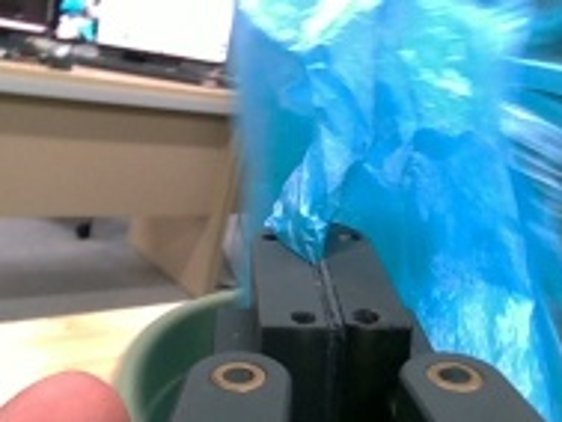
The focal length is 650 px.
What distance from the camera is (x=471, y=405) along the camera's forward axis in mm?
68

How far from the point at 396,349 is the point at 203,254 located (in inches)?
89.29

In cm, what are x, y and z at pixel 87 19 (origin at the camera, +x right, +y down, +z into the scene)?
(-64.6, -63.9, 214.7)

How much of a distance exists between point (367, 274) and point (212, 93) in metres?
2.014

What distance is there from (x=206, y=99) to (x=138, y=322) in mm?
1440

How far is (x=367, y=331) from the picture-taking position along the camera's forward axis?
8.0cm

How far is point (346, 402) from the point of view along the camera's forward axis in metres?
0.082

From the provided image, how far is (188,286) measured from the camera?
2392 mm

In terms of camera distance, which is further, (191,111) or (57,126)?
(191,111)

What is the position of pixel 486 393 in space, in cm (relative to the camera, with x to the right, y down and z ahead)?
(2.2, 2.0, 6.9)

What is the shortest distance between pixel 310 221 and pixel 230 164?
2.108m

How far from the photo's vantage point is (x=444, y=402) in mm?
68

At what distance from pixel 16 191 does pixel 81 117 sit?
273 millimetres

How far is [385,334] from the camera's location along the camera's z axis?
0.080m

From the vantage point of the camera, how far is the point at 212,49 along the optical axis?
2.341 meters

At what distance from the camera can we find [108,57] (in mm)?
2165

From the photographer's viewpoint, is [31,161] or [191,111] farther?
[191,111]

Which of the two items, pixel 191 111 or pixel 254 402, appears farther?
pixel 191 111

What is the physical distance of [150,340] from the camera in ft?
0.816

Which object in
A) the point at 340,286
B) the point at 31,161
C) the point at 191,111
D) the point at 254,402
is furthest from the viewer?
the point at 191,111

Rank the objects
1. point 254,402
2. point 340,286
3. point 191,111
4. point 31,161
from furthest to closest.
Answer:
1. point 191,111
2. point 31,161
3. point 340,286
4. point 254,402

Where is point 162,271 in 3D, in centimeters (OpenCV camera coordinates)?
(-46.7, 24.0, 250.6)
